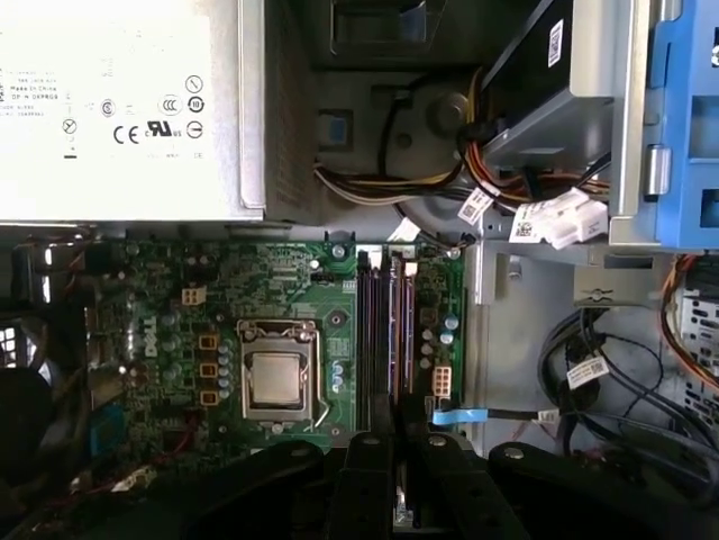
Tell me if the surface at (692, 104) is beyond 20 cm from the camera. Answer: No
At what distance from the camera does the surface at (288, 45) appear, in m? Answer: 0.172 m
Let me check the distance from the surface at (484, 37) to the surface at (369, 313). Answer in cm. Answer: 16.3 cm
